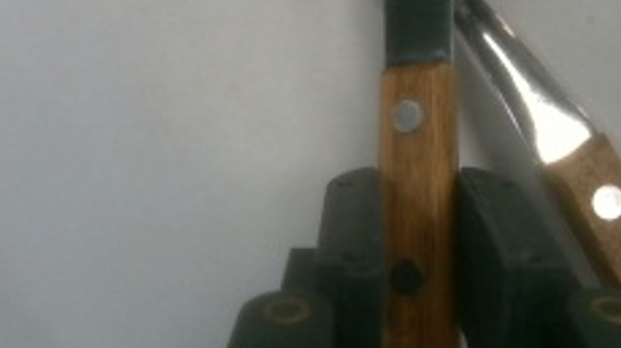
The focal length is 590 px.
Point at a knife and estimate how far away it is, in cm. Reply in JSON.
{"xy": [417, 230], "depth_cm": 8.4}
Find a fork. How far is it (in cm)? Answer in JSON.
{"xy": [552, 138], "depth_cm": 10.5}
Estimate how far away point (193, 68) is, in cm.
12.7
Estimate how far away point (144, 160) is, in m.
0.125
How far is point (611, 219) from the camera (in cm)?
10.2
